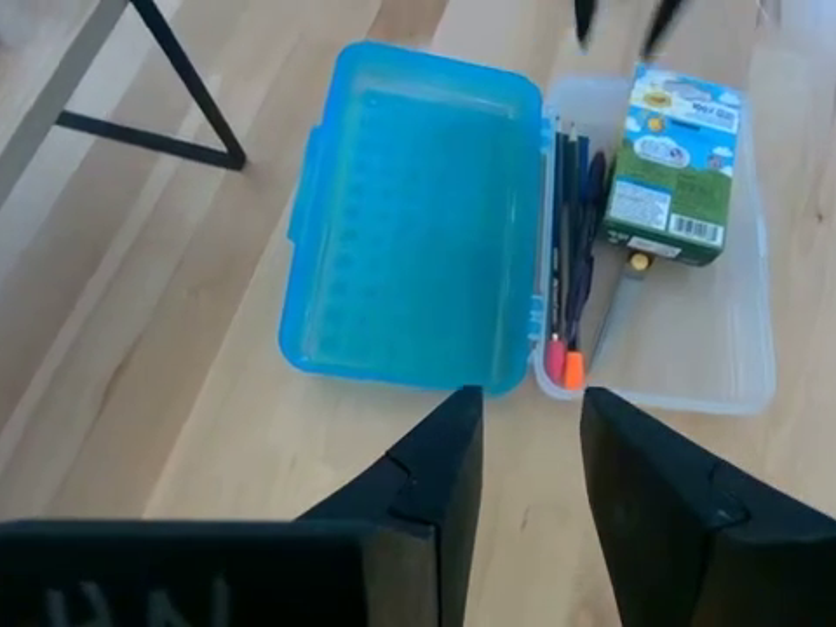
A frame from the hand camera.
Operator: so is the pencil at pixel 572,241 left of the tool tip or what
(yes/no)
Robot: No.
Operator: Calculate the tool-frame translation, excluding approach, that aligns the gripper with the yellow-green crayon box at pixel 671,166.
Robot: Right: 10.4 centimeters / up: 2.6 centimeters.
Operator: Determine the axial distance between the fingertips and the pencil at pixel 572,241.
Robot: 25.5 centimeters.
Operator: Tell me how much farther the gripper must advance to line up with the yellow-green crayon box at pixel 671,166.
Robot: 25.8 centimeters.
